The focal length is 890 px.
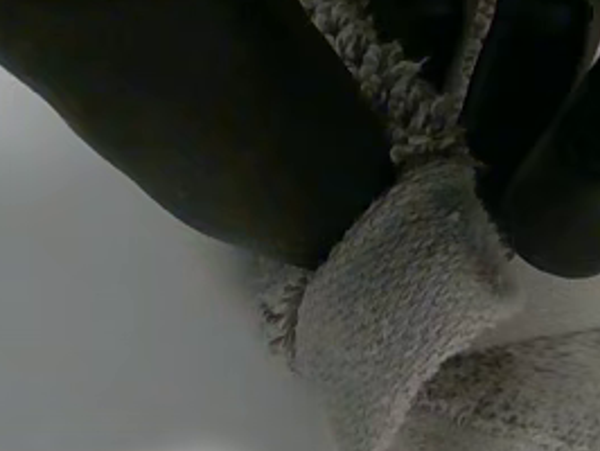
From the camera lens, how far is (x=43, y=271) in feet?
0.46

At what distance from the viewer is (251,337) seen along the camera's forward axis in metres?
0.15

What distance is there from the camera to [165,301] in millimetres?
145

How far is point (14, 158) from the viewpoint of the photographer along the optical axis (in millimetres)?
146

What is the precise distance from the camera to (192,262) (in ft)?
0.49

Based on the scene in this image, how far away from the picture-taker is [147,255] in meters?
0.15

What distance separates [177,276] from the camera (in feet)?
0.48

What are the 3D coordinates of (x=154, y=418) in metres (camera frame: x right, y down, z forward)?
(-0.021, 0.029, 0.135)

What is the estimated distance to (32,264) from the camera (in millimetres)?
138

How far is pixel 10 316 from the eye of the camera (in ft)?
0.44

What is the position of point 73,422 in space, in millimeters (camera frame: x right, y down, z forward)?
(-32, 28, 130)

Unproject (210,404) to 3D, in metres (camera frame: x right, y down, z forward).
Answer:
(-0.014, 0.028, 0.141)
